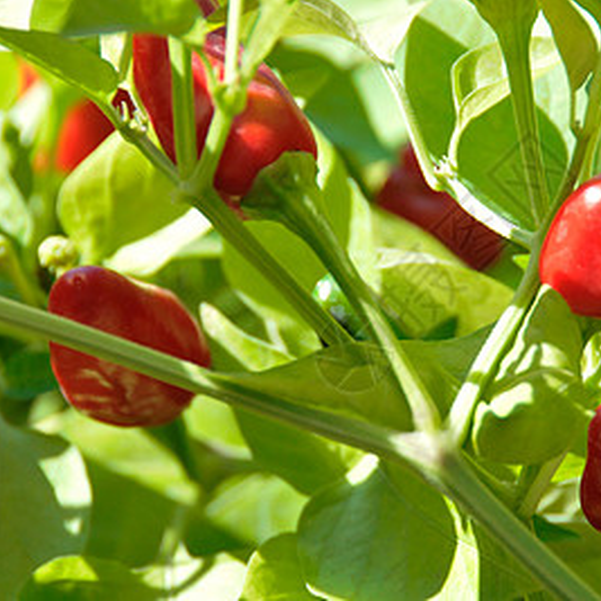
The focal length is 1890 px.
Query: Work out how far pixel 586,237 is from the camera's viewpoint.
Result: About 0.229 m.
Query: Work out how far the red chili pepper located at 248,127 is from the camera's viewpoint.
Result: About 0.239 m.
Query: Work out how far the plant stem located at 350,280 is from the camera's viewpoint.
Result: About 0.233 m.
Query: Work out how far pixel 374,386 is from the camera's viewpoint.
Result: About 0.228 m.
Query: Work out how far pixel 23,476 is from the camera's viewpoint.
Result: About 0.296 m.
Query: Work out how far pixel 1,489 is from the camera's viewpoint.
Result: About 0.292 m.
